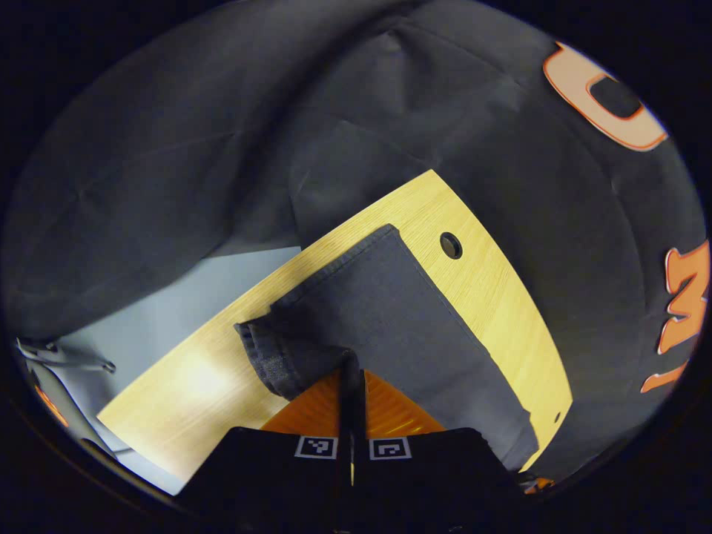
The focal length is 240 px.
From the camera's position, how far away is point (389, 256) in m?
0.328

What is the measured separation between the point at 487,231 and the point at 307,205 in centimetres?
53.9

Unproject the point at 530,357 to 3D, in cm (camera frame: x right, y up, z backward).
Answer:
(42.2, -24.4, -41.7)

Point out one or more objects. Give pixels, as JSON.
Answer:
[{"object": "hemmed cuffs", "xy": [268, 352]}]

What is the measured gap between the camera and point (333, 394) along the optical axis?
0.106 metres

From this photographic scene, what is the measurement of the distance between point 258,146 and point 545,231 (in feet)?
2.187

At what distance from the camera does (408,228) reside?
1.204 ft

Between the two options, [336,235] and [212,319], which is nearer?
[212,319]

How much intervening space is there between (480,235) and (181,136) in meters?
0.642

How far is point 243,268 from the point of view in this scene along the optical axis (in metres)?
0.887

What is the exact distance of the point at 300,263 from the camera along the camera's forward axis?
27.3 centimetres

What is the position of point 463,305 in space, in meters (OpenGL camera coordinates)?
(0.181, -0.073, -0.367)

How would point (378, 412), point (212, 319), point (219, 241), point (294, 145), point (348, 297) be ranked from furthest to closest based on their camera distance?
1. point (219, 241)
2. point (294, 145)
3. point (348, 297)
4. point (212, 319)
5. point (378, 412)

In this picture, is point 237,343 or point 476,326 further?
point 476,326

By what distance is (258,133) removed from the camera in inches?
16.11

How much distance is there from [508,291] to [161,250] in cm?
91.5

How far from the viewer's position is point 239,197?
0.600 m

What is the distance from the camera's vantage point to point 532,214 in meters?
0.381
